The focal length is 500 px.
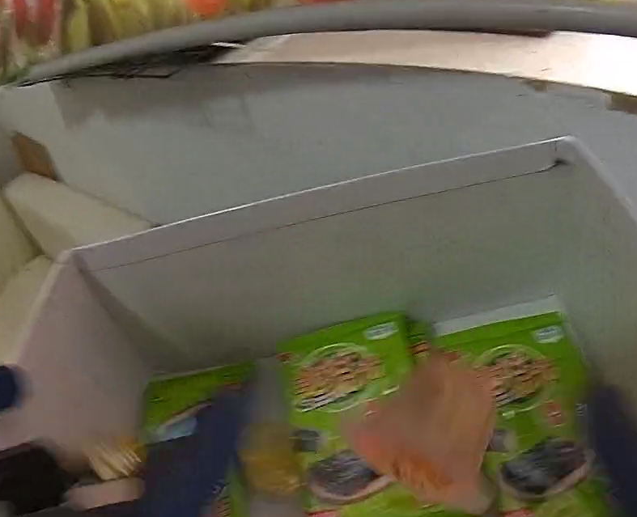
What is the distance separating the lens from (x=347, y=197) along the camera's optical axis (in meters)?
0.24

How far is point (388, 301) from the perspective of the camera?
0.944ft

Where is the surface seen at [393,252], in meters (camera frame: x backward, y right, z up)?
(-0.265, 0.040, 0.003)

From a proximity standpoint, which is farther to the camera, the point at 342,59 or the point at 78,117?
the point at 78,117

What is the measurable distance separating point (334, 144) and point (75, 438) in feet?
0.95

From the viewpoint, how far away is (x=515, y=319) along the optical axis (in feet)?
0.93

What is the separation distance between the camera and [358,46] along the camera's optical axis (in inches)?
14.06

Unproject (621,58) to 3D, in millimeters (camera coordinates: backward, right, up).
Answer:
(-256, 188, 130)

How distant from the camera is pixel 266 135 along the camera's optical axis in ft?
1.47

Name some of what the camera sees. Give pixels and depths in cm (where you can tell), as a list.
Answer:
- white box (338, 249): 26.3 cm
- blurred pale orange packet (427, 435)

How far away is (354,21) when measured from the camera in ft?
0.89

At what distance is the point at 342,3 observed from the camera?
27.0 cm

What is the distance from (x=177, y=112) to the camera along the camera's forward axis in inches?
20.26

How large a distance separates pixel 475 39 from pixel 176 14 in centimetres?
22.9

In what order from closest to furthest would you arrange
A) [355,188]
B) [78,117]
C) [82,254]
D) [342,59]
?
[355,188] → [82,254] → [342,59] → [78,117]

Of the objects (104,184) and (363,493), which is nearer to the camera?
(363,493)

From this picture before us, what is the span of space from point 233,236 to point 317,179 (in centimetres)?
19.9

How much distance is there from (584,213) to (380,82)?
17.8 centimetres
